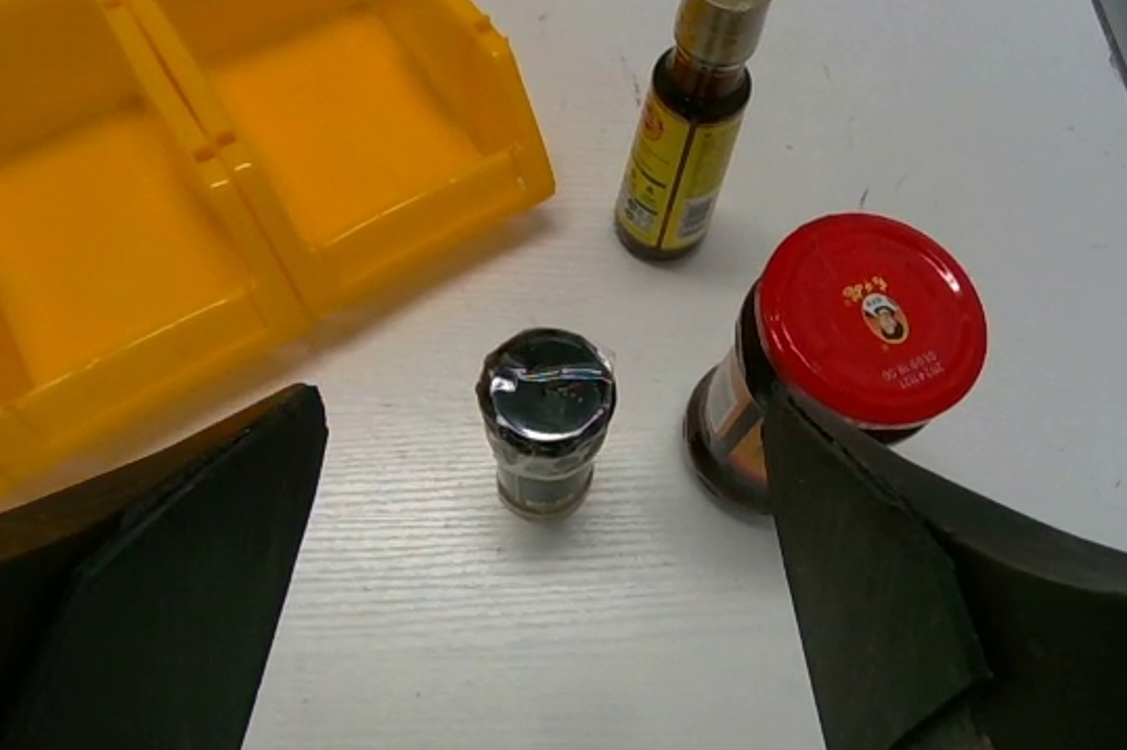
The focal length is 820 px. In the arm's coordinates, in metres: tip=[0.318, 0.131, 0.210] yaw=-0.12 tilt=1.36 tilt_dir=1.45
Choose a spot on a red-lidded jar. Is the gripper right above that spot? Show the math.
Red-lidded jar: at (862, 319)
Going straight down, the gripper lands at: (538, 583)
Offset right in the picture ≈ 0.088 m
Offset up in the picture ≈ 0.052 m
Picture right, in the arm's axes = (cos(yaw), sin(yaw)) = (cos(-0.12), sin(-0.12)) = (0.993, -0.120)
Picture up, in the arm's axes = (-sin(yaw), cos(yaw)) = (0.120, 0.993)
Move = offset right × picture right + offset up × picture up = 0.088 × (0.993, -0.120) + 0.052 × (0.120, 0.993) = (0.094, 0.041) m
Goal = tip + move = (0.318, 0.131) + (0.094, 0.041) = (0.412, 0.172) m
Distance to move = √(0.094² + 0.041²) = 0.103 m
Lined up (within 0.02 m)? 0.103 ≥ 0.02, so no
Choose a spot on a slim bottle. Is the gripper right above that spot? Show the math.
Slim bottle: at (698, 93)
Going straight down, the gripper lands at: (538, 583)
Offset right in the picture ≈ 0.052 m
Offset up in the picture ≈ 0.151 m
Picture right, in the arm's axes = (cos(yaw), sin(yaw)) = (cos(-0.12), sin(-0.12)) = (0.993, -0.120)
Picture up, in the arm's axes = (-sin(yaw), cos(yaw)) = (0.120, 0.993)
Move = offset right × picture right + offset up × picture up = 0.052 × (0.993, -0.120) + 0.151 × (0.120, 0.993) = (0.070, 0.144) m
Goal = tip + move = (0.318, 0.131) + (0.070, 0.144) = (0.388, 0.275) m
Distance to move = √(0.070² + 0.144²) = 0.160 m
Lined up (within 0.02 m)? 0.160 ≥ 0.02, so no
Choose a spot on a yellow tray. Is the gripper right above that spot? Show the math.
Yellow tray: at (89, 218)
Going straight down, the gripper lands at: (538, 583)
Offset right in the picture ≈ -0.211 m
Offset up in the picture ≈ 0.154 m
Picture right, in the arm's axes = (cos(yaw), sin(yaw)) = (cos(-0.12), sin(-0.12)) = (0.993, -0.120)
Picture up, in the arm's axes = (-sin(yaw), cos(yaw)) = (0.120, 0.993)
Move = offset right × picture right + offset up × picture up = -0.211 × (0.993, -0.120) + 0.154 × (0.120, 0.993) = (-0.191, 0.178) m
Goal = tip + move = (0.318, 0.131) + (-0.191, 0.178) = (0.127, 0.309) m
Distance to move = √((-0.191)² + 0.178²) = 0.261 m
Lined up (within 0.02 m)? 0.261 ≥ 0.02, so no
